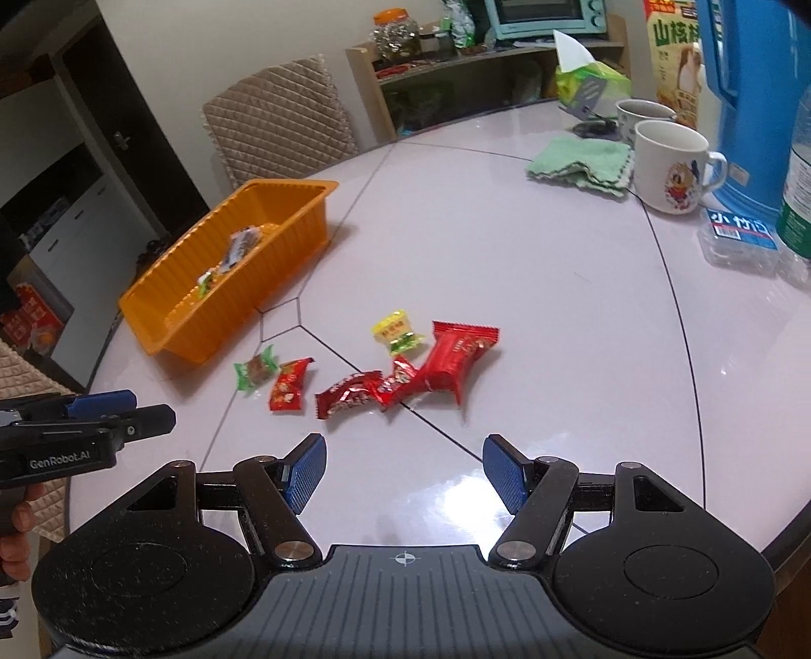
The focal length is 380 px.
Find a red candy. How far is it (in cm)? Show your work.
Pixel: (290, 385)
Edge pixels: (283, 413), (295, 359)
Span in the image = √((295 - 283)² + (413 - 359)²) = 55 px
Real span ≈ 4.5 cm
Distance from the camera = focal length · real span / span in the image = 380 · 4.5 / 55 = 31.1 cm
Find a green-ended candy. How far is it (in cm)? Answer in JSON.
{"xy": [254, 368], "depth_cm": 31.8}
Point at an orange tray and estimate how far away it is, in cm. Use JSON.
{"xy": [284, 253], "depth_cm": 38.9}
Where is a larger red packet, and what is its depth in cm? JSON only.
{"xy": [456, 360], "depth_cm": 24.3}
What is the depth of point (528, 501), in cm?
7.3
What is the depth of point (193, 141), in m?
1.113
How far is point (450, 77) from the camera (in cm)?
116.7
